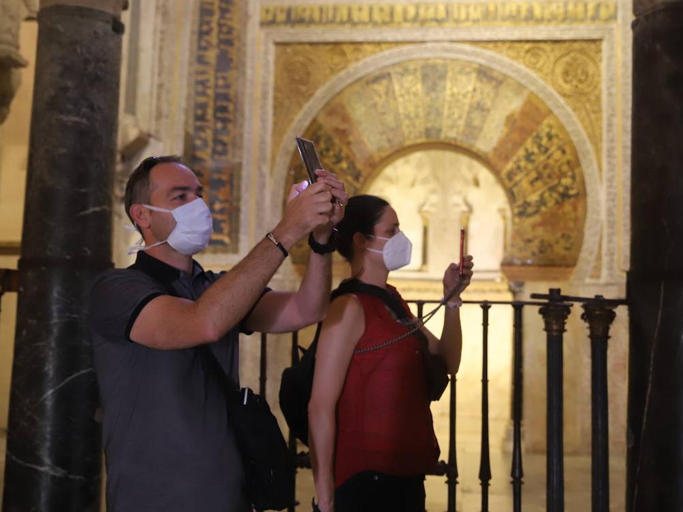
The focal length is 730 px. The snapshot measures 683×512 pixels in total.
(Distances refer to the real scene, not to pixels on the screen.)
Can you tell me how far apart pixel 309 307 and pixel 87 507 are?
190 centimetres

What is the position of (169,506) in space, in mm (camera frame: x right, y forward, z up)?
(-366, 1589, -533)

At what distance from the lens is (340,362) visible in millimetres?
2006

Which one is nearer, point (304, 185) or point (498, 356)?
point (304, 185)

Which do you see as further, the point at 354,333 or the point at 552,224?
the point at 552,224

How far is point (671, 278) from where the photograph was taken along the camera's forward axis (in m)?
2.88

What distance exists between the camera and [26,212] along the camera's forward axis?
3299 mm

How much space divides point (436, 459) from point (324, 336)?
0.54m

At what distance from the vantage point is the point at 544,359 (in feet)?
24.6

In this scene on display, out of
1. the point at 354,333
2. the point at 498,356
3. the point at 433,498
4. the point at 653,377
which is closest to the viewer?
the point at 354,333

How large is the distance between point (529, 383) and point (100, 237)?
17.5 feet

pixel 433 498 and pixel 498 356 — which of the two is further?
pixel 498 356

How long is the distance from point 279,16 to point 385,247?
625 centimetres

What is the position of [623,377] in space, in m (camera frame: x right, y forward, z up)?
(2.74, 7.03, -1.18)

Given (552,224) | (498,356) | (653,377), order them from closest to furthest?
(653,377) < (552,224) < (498,356)

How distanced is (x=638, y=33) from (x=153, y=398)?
2580 mm

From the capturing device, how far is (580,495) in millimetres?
5519

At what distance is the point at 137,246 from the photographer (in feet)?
5.96

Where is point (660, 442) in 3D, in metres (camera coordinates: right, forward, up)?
(1.26, 2.87, -0.74)

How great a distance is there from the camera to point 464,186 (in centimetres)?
1033

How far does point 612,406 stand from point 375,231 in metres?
5.81

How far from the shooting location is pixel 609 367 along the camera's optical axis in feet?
23.2

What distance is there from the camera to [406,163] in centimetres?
1028
